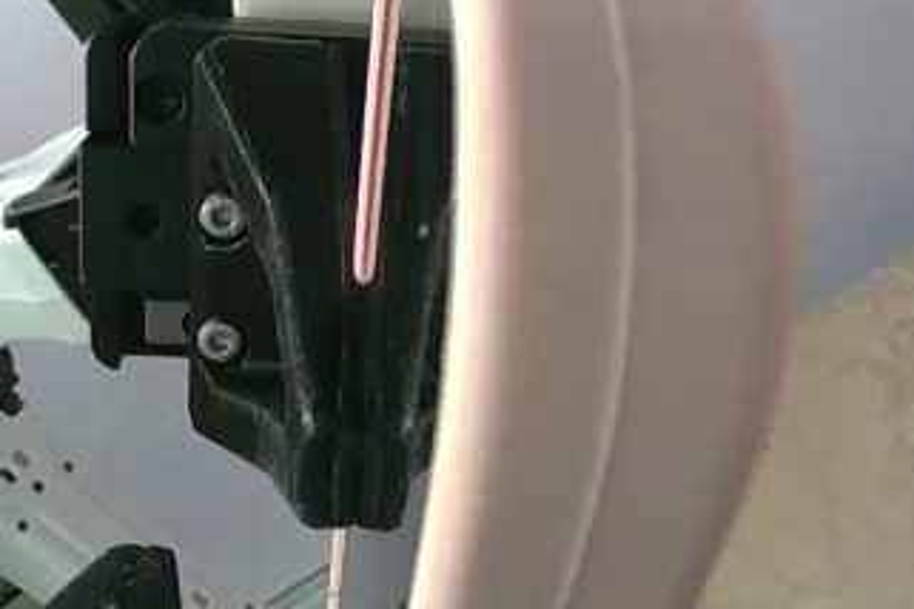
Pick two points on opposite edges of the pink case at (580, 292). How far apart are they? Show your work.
Actual size ≈ 1.5 cm
Opposite edges: (452, 290), (797, 296)
Size in pixels = √((797 - 452)² + (296 - 290)²) = 345 px
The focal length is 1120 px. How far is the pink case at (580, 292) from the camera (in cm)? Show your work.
Depth = focal length × actual size / size in pixels = 1120 × 1.5 / 345 = 4.9 cm
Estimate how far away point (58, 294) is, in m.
0.353
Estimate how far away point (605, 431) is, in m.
0.049
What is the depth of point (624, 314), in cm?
4.8
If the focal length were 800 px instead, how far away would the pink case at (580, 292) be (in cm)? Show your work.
Depth = focal length × actual size / size in pixels = 800 × 1.5 / 345 = 3.5 cm
